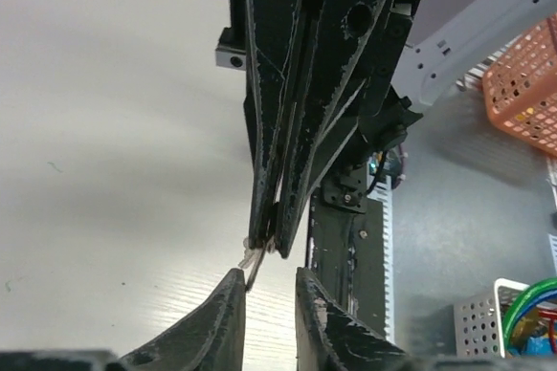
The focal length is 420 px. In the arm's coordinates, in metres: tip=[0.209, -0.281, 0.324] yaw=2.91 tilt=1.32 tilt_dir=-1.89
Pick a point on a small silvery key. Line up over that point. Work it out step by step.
Small silvery key: pixel (253, 258)
Where the gripper would land: (172, 361)
Gap right in the picture ≈ -0.005 m (as if seen from straight overhead; perspective puts the point's pixel right of the landing spot)
Gap up in the picture ≈ 0.006 m
Picture right, in the arm's axes = (cos(yaw), sin(yaw)) = (cos(2.91), sin(2.91)) = (-0.973, 0.230)
Picture up, in the arm's axes = (-sin(yaw), cos(yaw)) = (-0.230, -0.973)
Move = gap right × picture right + gap up × picture up = -0.005 × (-0.973, 0.230) + 0.006 × (-0.230, -0.973) = (0.003, -0.007) m
Goal = tip + move = (0.209, -0.281) + (0.003, -0.007) = (0.212, -0.288) m
Length of the move = √(0.003² + (-0.007)²) = 0.008 m
Already lined up (within 0.02 m)? 0.008 < 0.02, so yes
